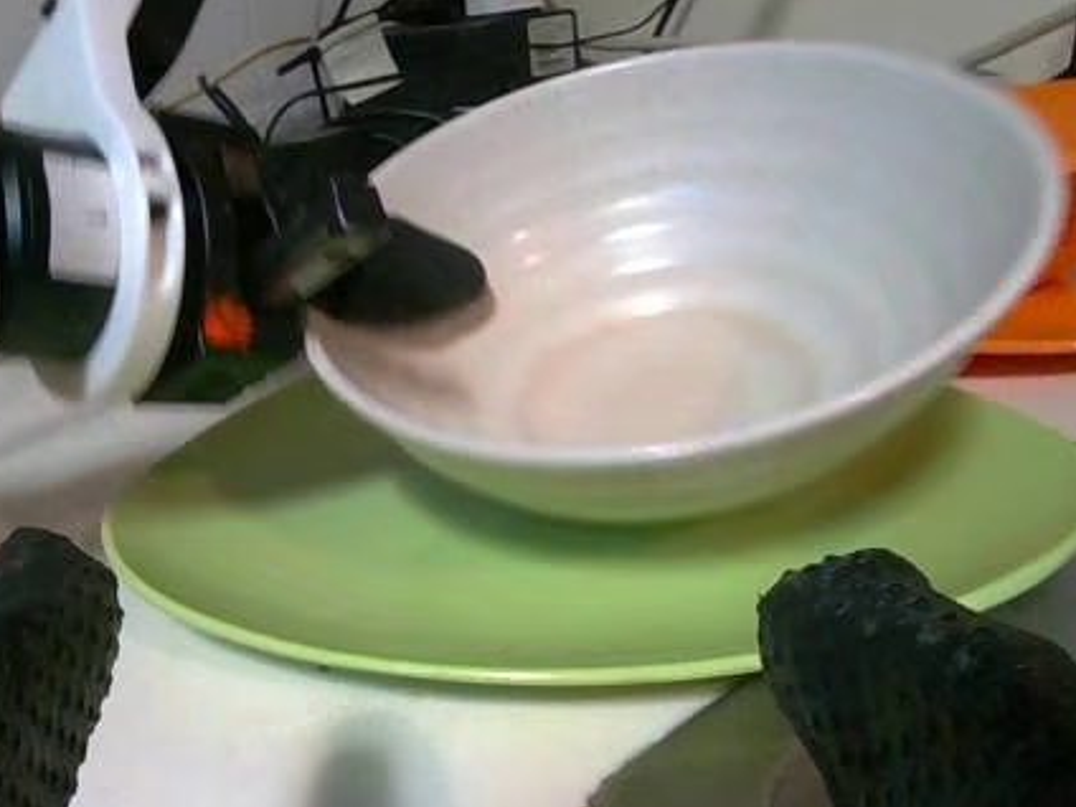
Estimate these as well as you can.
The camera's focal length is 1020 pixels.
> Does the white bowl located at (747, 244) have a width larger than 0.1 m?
yep
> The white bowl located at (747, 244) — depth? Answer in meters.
about 0.271 m
